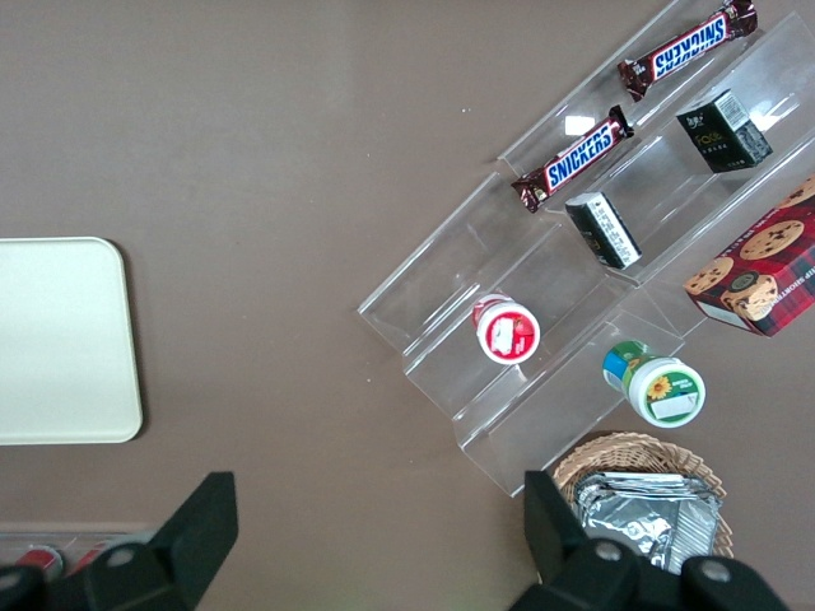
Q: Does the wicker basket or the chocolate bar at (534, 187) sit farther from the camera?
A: The wicker basket.
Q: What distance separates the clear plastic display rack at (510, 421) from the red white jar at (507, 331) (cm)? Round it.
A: Approx. 17 cm.
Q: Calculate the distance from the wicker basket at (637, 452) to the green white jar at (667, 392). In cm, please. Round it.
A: Approx. 28 cm.
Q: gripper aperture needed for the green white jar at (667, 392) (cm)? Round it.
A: Approx. 5 cm.
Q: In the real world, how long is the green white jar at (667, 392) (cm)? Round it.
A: Approx. 8 cm.
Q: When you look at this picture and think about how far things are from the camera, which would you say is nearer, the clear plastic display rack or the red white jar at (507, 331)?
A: The red white jar.
